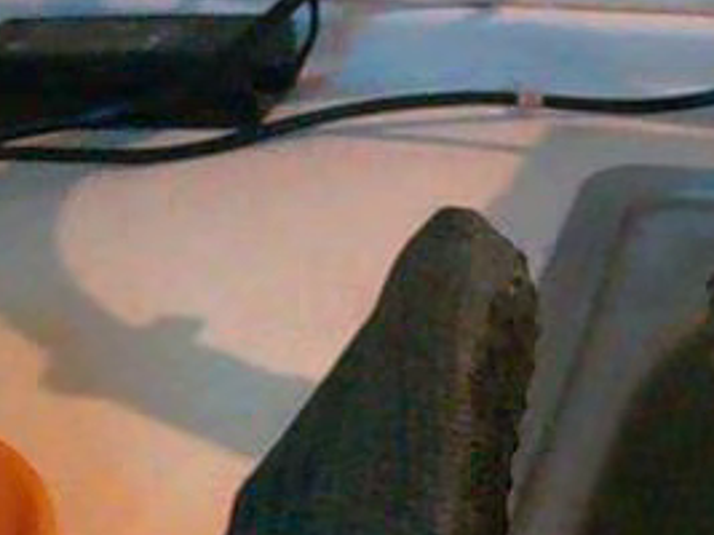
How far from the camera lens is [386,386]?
0.074m

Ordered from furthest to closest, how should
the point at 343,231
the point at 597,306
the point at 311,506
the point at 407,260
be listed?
the point at 343,231 > the point at 597,306 > the point at 407,260 > the point at 311,506

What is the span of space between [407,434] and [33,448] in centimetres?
23.4

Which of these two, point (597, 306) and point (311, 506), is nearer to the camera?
point (311, 506)

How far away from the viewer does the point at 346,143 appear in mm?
423

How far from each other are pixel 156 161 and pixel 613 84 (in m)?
0.180

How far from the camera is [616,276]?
1.046ft

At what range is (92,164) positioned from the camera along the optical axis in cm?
43.1

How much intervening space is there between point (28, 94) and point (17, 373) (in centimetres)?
18.0

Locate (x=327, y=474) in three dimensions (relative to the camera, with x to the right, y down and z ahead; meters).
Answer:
(-0.002, 0.013, 0.069)

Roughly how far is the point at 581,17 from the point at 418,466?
14.82 inches

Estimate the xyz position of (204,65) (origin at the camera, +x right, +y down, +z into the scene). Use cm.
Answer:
(-5.9, -8.1, 43.7)

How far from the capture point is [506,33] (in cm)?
42.8

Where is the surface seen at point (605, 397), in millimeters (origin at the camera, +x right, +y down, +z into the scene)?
(65, 34, 275)

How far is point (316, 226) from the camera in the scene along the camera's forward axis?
37.1 centimetres

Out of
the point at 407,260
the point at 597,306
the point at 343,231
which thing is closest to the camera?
the point at 407,260

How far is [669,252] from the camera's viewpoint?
327 mm

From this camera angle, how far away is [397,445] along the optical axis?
0.069 metres

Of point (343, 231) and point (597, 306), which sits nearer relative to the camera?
point (597, 306)

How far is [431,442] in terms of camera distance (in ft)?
0.226

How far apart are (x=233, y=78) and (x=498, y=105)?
0.348 ft

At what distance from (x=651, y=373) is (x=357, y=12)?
22.6cm
